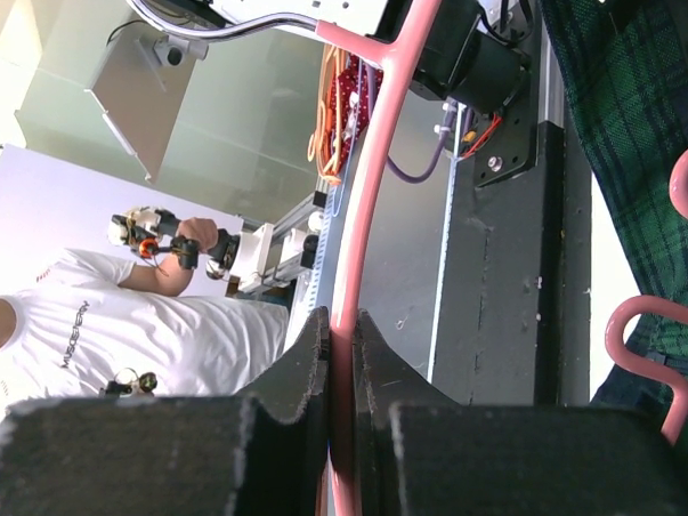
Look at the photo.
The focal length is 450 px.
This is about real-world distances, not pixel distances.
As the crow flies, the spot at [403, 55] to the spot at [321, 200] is 75.0 centimeters.
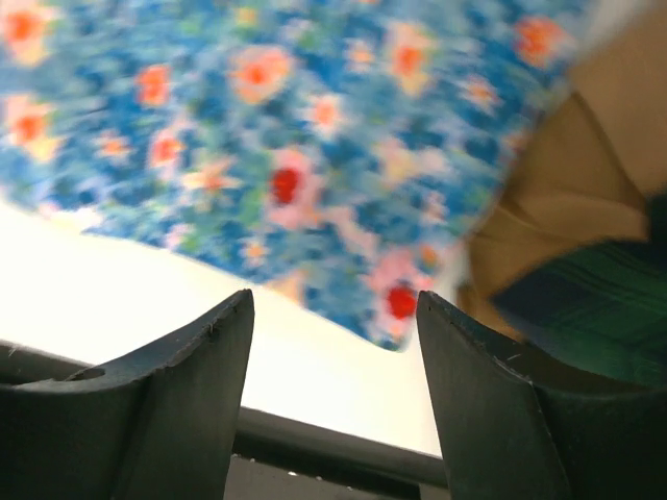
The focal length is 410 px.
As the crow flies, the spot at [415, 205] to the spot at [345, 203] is 4.3 centimeters.
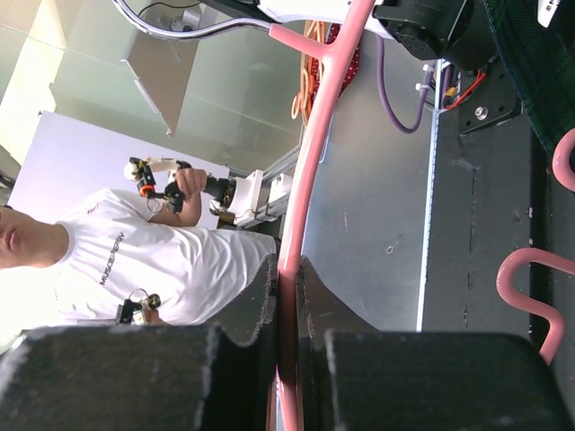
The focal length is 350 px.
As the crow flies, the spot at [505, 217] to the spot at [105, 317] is 99.9 centimeters.
